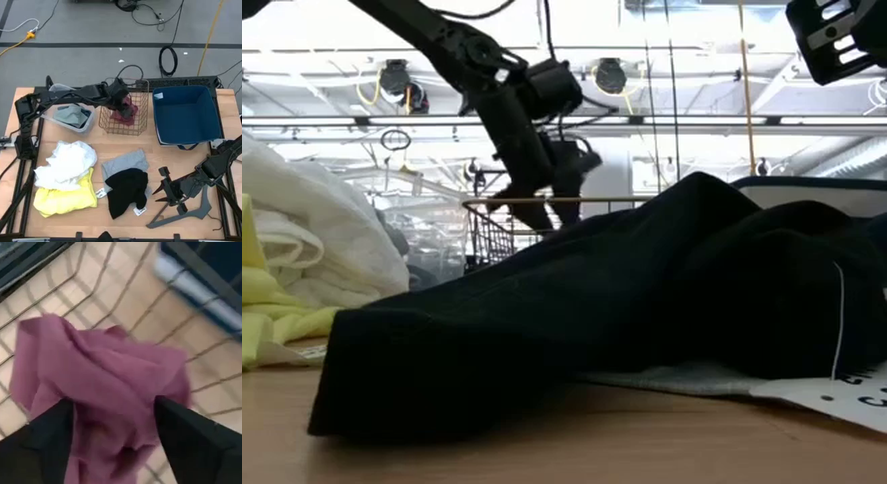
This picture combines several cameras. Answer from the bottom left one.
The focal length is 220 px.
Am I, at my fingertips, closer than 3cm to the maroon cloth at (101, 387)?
yes

